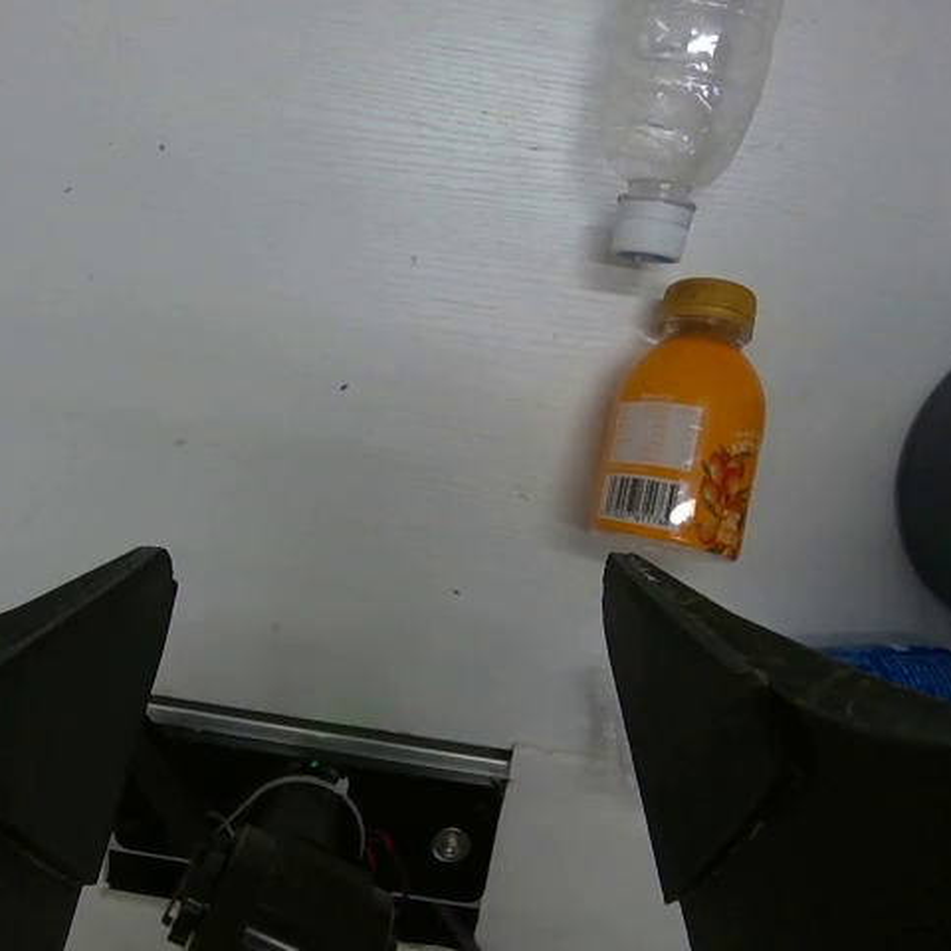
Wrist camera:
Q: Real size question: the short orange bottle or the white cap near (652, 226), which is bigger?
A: the short orange bottle
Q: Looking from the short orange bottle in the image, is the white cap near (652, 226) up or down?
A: up
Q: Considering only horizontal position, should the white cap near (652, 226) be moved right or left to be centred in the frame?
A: left
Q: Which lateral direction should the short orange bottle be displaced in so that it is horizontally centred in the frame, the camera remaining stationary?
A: left
